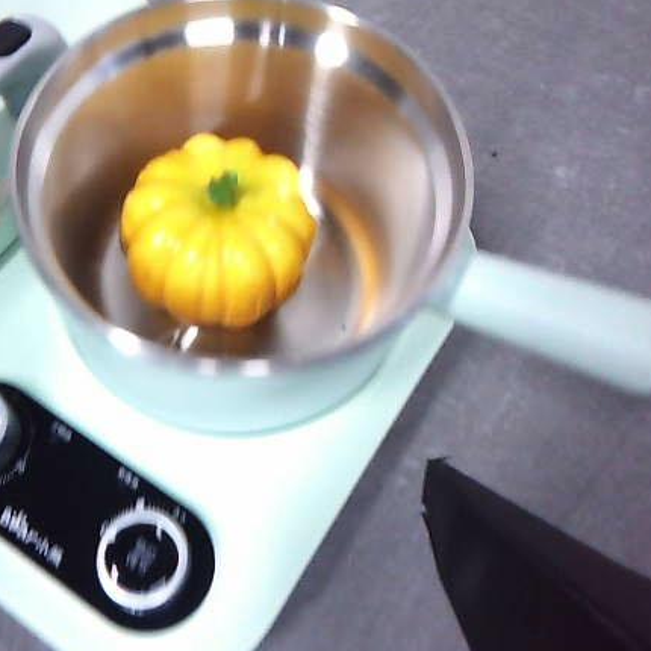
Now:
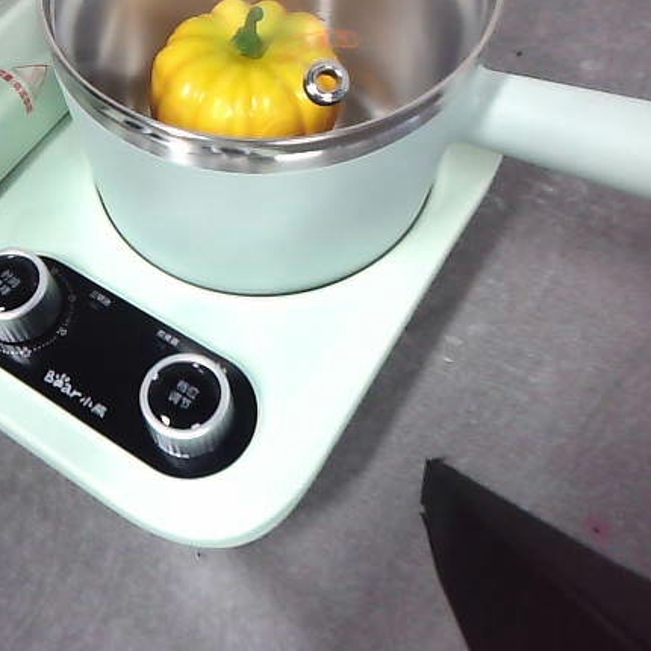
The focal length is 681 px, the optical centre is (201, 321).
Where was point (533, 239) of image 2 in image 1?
[494, 359]
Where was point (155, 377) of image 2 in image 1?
[113, 540]
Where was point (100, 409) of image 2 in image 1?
[57, 551]
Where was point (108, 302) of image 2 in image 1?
[68, 436]
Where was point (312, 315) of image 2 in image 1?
[273, 461]
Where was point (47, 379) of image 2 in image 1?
[3, 521]
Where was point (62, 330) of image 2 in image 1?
[20, 467]
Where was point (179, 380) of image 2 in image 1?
[137, 542]
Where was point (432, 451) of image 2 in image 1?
[384, 582]
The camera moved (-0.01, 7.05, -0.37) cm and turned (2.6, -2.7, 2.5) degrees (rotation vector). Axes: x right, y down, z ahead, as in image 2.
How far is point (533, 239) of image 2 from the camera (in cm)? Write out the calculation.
In image 1: (494, 359)
Lens distortion: small
Corrected for the turn = (494, 359) rotated by (-2.6, 2.7, -2.5) degrees = (536, 377)
Shift in y = 377 - 239 = 138 px
Pixels from centre = 377 - 321 = 56 px
Depth = (focal length * move down - pixels from centre * move ahead) / shift = (681 * 7.05 - 56 * (-0.37)) / 138 = (4801.05 - (-20.72)) / 138 = 4821.77 / 138 = 34.9 cm
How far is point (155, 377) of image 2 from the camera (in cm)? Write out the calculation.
In image 1: (113, 540)
Lens distortion: small
Corrected for the turn = (113, 540) rotated by (-2.6, 2.7, -2.5) degrees = (155, 577)
Shift in y = 577 - 377 = 200 px
Pixels from centre = 577 - 321 = 256 px
Depth = (focal length * move down - pixels from centre * move ahead) / shift = (681 * 7.05 - 256 * (-0.37)) / 200 = (4801.05 - (-94.72)) / 200 = 4895.77 / 200 = 24.5 cm
